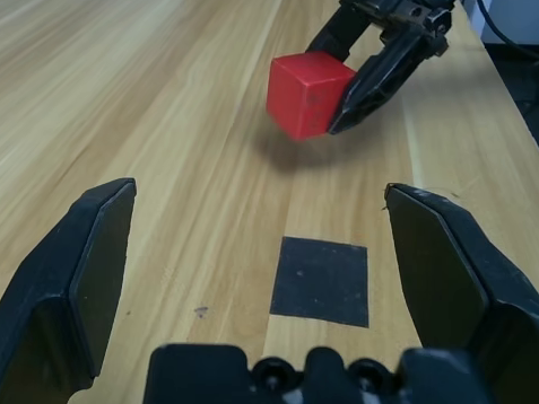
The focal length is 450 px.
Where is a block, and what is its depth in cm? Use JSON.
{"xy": [310, 94], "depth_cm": 26.9}
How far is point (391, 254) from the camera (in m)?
0.251
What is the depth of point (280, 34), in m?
0.527
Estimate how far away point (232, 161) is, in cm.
33.4
